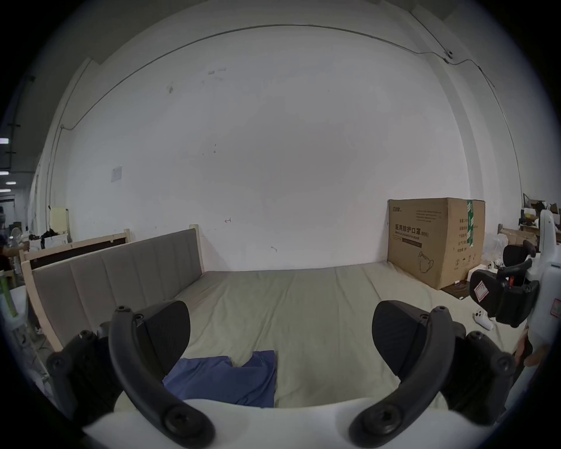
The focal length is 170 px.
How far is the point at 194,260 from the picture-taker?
1066 millimetres

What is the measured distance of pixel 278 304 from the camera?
2.387 ft

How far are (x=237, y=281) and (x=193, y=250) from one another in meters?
0.390

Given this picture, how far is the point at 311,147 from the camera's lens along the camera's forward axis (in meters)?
1.115

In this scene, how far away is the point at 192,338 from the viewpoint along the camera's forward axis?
46.5cm

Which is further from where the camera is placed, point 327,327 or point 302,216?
point 302,216

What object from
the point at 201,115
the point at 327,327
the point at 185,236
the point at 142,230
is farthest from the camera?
the point at 142,230

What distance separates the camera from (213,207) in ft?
3.872

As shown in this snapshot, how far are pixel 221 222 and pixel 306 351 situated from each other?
3.348 feet

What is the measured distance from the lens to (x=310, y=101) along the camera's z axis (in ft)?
3.501

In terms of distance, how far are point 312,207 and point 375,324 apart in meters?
1.115

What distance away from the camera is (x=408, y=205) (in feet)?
2.948

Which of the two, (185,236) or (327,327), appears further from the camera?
(185,236)

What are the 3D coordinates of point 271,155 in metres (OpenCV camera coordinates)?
(-0.067, -0.504, 1.131)

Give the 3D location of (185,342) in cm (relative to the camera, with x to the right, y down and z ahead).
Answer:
(-5.0, 6.1, 6.3)

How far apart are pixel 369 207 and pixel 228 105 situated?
1391 mm

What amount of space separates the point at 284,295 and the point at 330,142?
1082 millimetres

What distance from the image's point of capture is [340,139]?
43.22 inches

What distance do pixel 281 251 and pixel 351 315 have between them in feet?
2.316

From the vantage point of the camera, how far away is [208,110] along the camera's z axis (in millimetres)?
1096

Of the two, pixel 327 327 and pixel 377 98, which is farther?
pixel 377 98

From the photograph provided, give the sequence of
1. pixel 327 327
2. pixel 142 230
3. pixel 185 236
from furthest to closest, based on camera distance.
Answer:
pixel 142 230
pixel 185 236
pixel 327 327

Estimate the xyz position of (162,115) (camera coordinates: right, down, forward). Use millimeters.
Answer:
(-1136, -1063, 1098)
